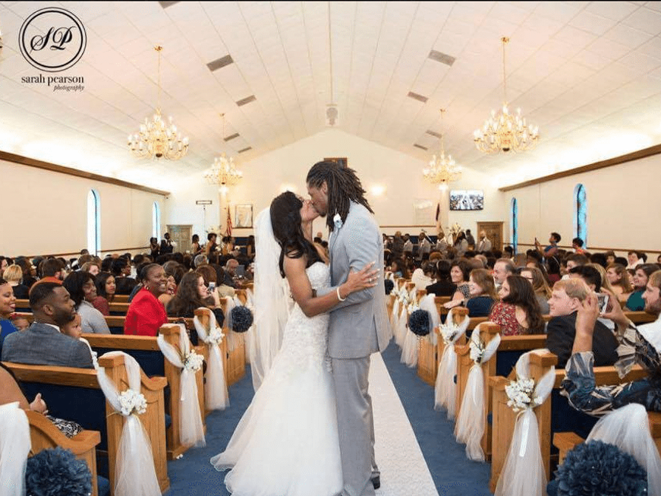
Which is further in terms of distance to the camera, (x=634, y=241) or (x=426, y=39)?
(x=634, y=241)

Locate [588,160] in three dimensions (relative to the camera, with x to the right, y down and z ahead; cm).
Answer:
(656, -222, 1391)

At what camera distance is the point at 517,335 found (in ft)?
12.3

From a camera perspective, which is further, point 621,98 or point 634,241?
point 634,241

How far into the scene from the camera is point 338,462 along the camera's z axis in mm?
2848

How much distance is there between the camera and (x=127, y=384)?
2866 millimetres

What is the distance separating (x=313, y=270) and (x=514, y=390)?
1.19 m

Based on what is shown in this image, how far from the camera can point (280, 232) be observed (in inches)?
110

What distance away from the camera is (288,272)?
2.69 metres

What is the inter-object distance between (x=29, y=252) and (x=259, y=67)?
618 cm

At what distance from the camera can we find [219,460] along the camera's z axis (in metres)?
3.44

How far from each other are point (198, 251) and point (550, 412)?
11390 mm

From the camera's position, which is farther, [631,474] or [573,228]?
[573,228]

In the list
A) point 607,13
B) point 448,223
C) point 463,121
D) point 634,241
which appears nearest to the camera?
point 607,13

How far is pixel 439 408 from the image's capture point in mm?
4719

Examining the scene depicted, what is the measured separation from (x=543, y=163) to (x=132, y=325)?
14.5m

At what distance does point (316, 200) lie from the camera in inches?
108

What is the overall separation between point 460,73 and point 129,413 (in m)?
9.05

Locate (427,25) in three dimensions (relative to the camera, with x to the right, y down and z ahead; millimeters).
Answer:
(392, -898, 2200)

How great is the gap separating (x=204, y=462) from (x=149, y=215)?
16.2 meters

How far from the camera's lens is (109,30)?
3.40 meters

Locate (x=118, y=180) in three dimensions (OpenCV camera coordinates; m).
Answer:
(-6.02, -1.92, 15.37)

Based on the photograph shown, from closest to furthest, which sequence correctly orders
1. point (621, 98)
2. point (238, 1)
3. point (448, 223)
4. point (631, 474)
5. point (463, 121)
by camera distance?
point (238, 1)
point (631, 474)
point (621, 98)
point (463, 121)
point (448, 223)
